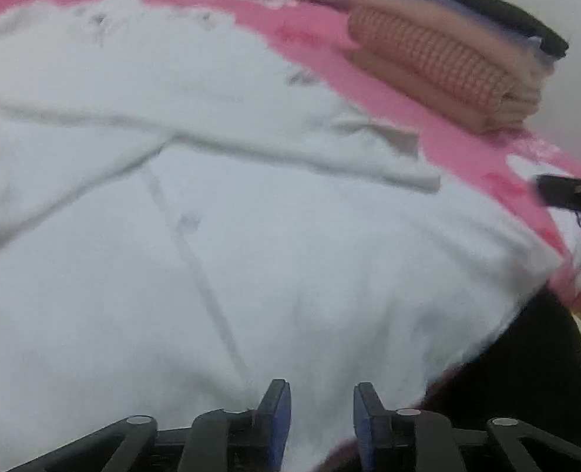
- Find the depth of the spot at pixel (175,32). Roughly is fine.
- The spot at pixel (175,32) lies at roughly 20 in from the camera.
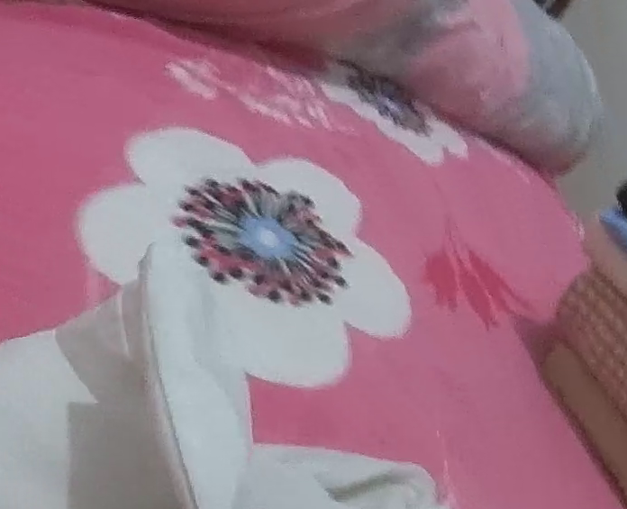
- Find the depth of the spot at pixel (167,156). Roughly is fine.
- The spot at pixel (167,156) lies at roughly 18 in from the camera.
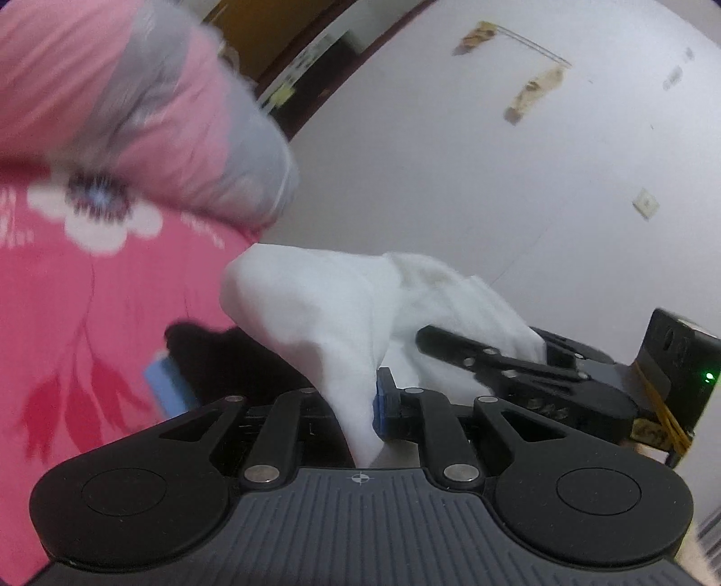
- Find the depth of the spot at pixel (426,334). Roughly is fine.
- The spot at pixel (426,334) lies at roughly 7 in from the camera.
